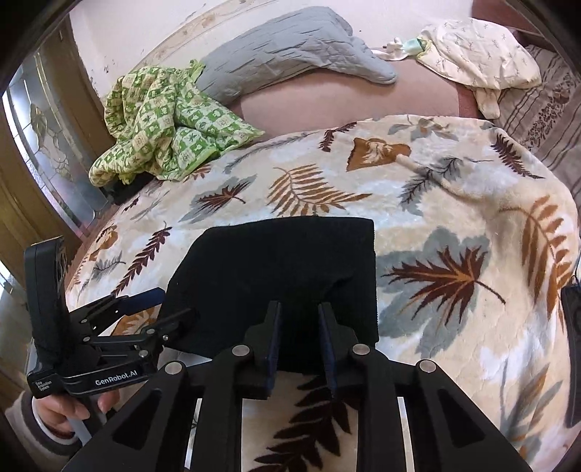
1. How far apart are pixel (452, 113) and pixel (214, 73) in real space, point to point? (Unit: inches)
Approx. 27 in
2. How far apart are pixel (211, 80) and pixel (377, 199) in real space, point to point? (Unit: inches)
Approx. 23 in
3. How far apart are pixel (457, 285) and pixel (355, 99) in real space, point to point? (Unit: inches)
Approx. 20 in
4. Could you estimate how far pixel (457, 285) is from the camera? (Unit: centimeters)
Approx. 17 cm
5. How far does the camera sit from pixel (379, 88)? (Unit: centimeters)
Approx. 43 cm
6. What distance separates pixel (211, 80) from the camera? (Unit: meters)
Approx. 0.48 m
